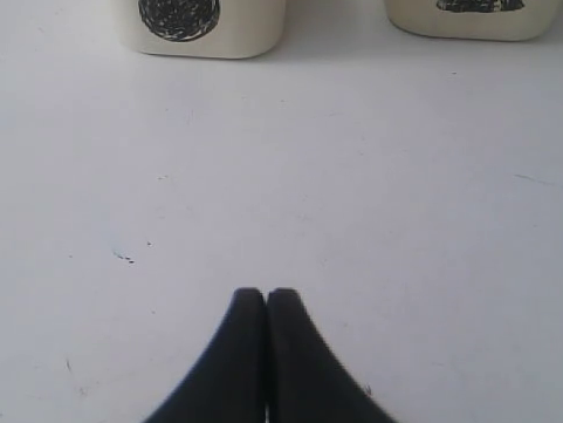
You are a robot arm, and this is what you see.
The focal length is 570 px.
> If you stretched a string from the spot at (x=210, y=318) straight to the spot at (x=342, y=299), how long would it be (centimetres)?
7.1 centimeters.
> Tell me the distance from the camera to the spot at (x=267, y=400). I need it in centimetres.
9.7 centimeters.
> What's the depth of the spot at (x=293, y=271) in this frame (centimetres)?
32.4 centimeters.
